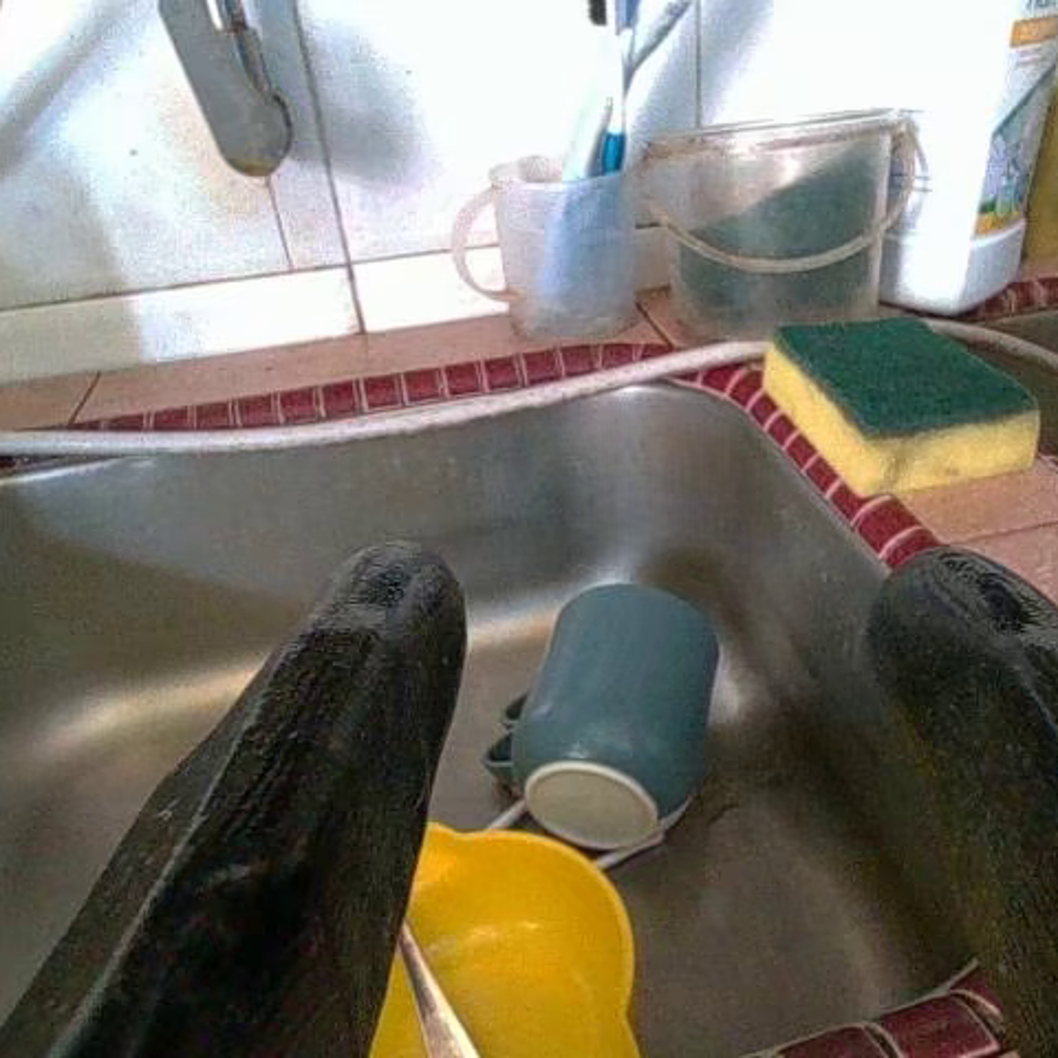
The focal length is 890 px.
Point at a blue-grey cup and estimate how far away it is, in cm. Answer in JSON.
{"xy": [616, 708], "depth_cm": 36.0}
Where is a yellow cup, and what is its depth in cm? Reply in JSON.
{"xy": [516, 962], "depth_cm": 31.5}
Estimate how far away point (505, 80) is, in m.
0.430
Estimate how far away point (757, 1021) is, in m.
0.314
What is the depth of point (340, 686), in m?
0.073
